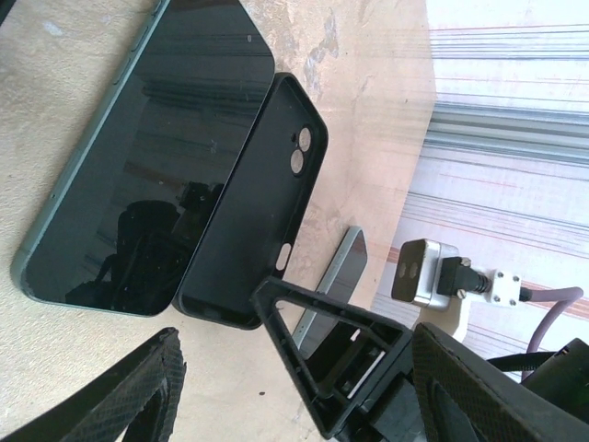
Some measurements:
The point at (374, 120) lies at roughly 37.6 cm from the camera.
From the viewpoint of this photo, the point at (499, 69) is 50.3 cm away.
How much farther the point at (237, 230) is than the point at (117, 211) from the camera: 7.5 cm.
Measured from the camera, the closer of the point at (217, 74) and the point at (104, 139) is the point at (104, 139).
